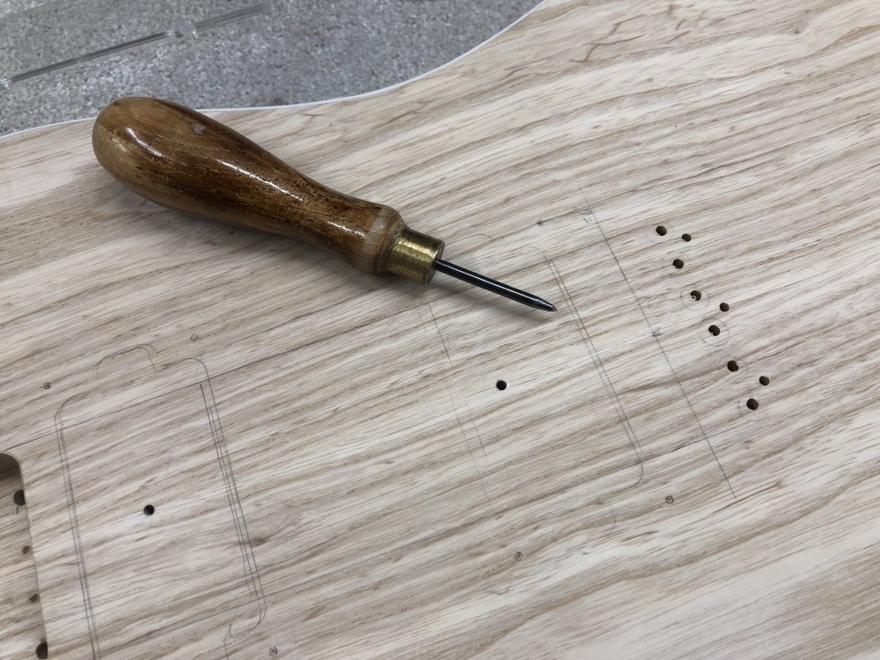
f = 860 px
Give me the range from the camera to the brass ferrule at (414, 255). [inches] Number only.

8.9

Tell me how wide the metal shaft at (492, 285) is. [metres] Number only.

0.003

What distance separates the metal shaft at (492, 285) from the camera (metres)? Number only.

0.229

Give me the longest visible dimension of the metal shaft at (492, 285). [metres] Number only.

0.035

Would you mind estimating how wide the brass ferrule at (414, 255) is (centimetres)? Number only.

1.5

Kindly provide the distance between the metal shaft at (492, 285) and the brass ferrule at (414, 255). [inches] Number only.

0.9

